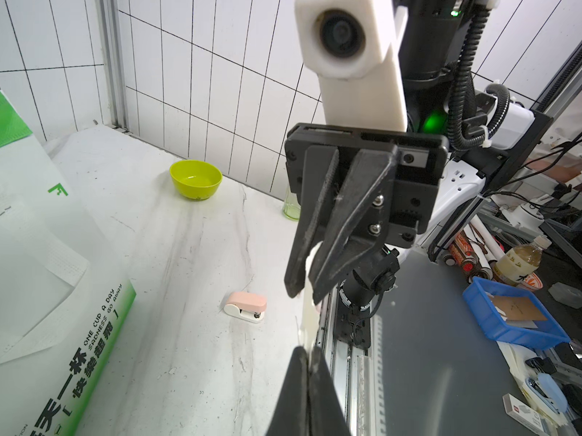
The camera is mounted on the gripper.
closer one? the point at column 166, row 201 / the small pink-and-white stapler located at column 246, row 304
The small pink-and-white stapler located at column 246, row 304.
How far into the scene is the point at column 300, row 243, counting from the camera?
~124 millimetres.
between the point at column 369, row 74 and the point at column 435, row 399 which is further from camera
The point at column 435, row 399.
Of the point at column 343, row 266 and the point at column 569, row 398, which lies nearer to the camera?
The point at column 343, row 266.
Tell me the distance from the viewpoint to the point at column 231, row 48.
~607 millimetres.
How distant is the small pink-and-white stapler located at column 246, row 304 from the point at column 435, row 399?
~359 millimetres.
